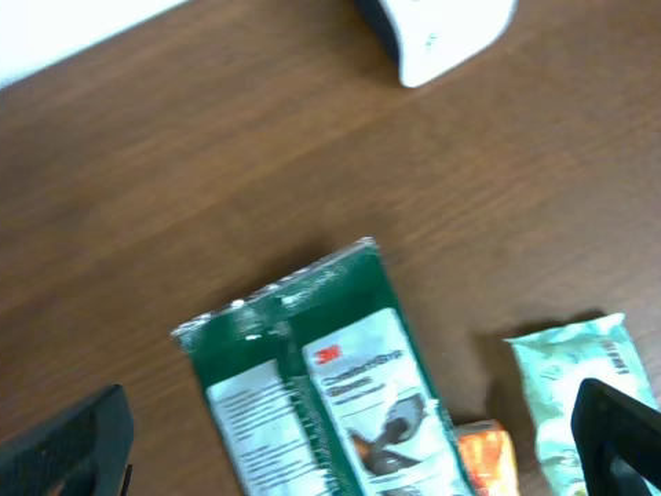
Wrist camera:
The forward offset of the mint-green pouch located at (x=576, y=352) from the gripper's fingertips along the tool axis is 0.147 metres.
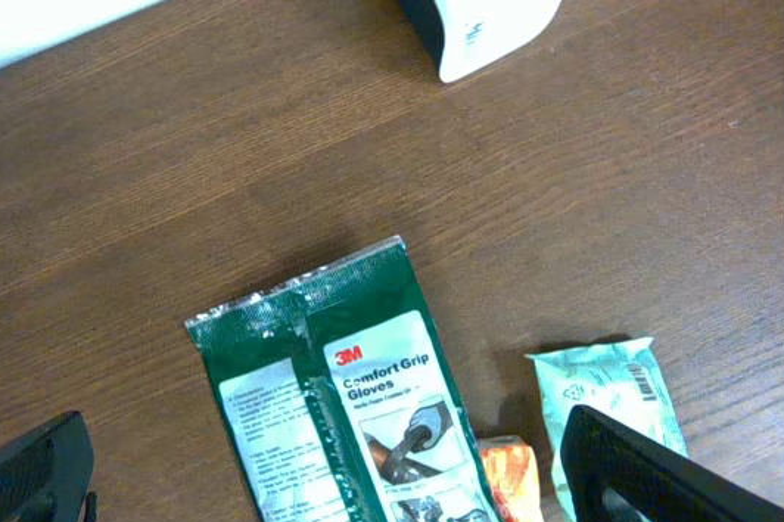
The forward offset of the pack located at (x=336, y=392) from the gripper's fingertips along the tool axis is 0.143 metres.
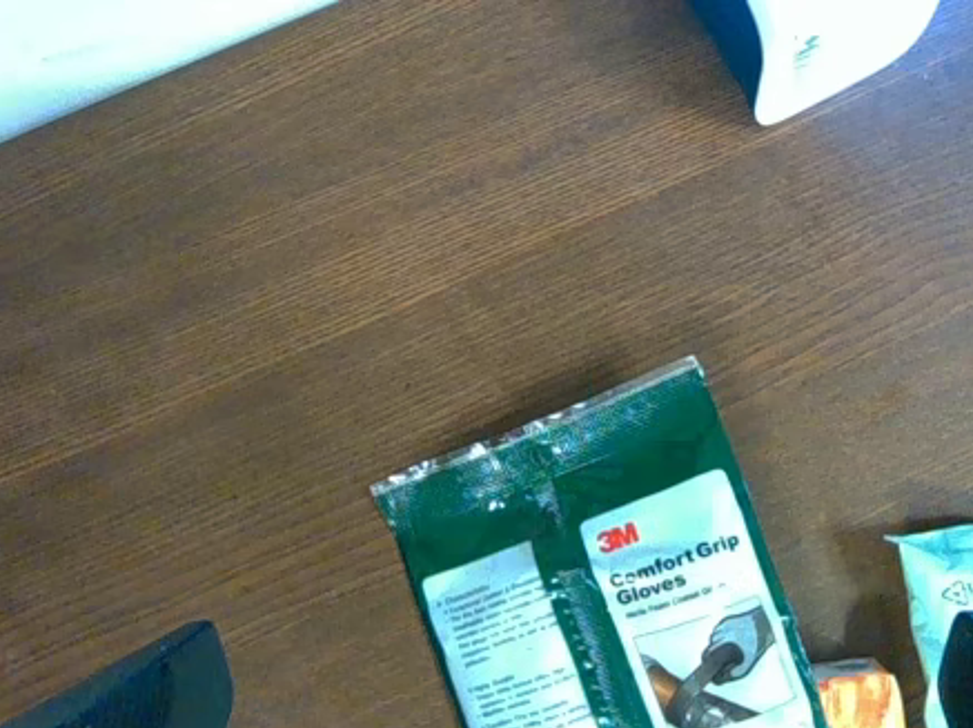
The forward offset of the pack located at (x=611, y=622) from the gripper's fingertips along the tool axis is 0.137 metres.
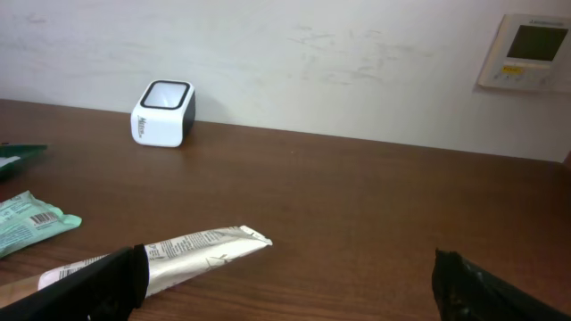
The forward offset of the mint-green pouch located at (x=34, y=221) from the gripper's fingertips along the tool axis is 0.172 metres.
